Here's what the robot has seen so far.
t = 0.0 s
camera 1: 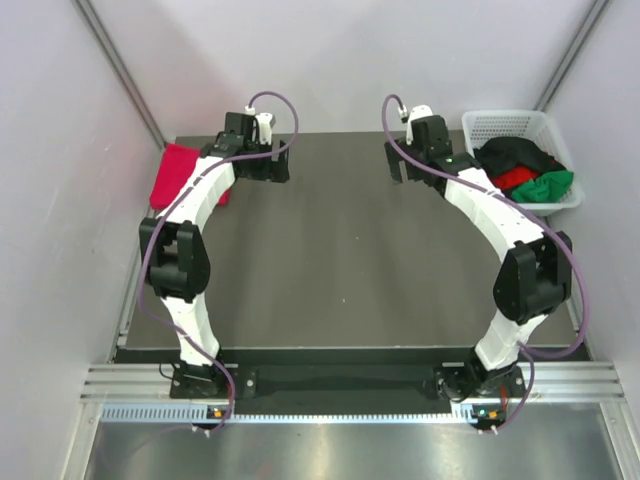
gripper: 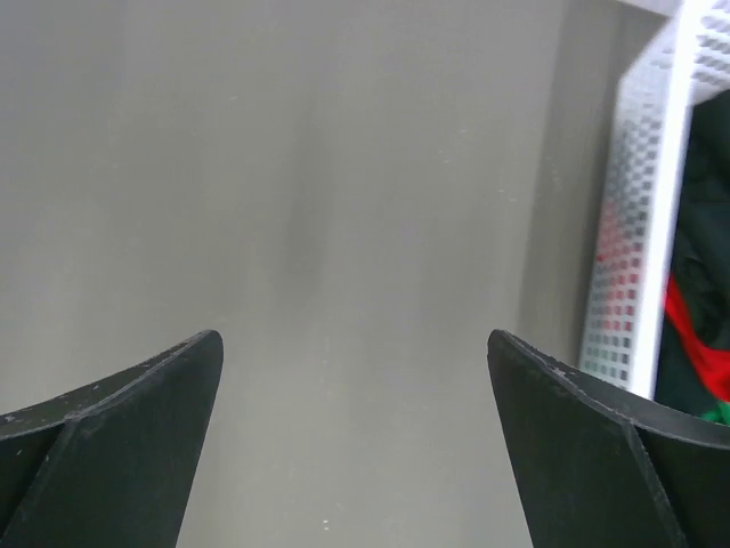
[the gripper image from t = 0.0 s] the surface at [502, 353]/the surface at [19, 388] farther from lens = surface at [19, 388]
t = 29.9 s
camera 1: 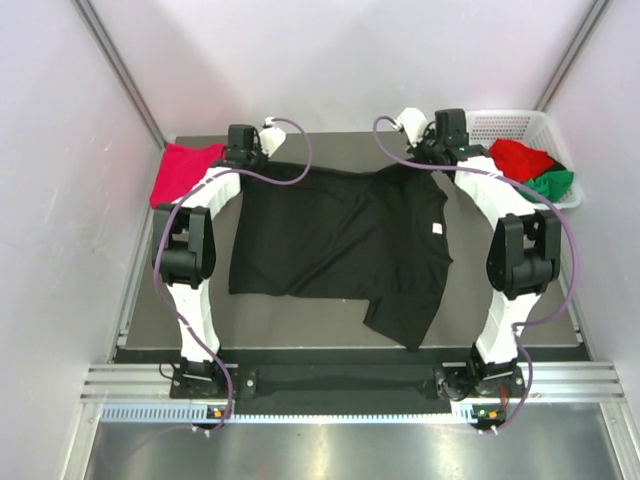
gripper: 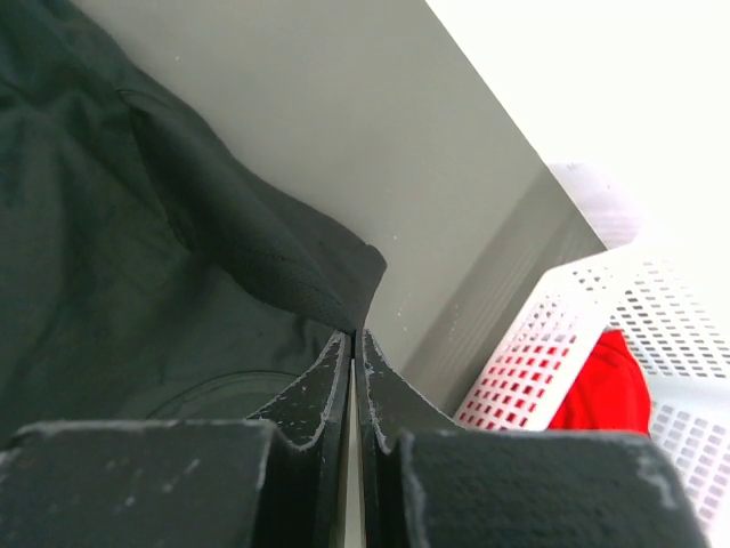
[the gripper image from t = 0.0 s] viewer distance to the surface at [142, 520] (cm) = 9.4
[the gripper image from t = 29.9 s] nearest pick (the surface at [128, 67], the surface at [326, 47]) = surface at [128, 67]
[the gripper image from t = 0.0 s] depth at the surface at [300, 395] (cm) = 32.5
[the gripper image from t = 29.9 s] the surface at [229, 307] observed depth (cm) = 27.5
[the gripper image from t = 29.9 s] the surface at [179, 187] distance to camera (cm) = 25.0
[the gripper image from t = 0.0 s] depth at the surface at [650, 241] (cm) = 26.6
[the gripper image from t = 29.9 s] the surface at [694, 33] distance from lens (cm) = 24.3
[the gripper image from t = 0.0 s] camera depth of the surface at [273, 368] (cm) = 32.2
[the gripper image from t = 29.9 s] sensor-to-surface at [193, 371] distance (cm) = 26.6
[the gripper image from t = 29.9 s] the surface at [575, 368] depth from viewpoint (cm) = 26.3
